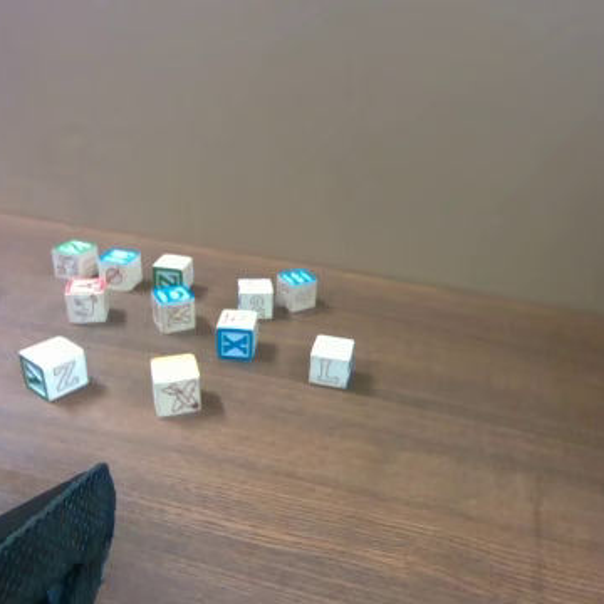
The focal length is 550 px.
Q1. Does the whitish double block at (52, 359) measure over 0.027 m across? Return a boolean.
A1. True

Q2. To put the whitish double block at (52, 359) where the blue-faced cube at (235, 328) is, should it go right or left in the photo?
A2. right

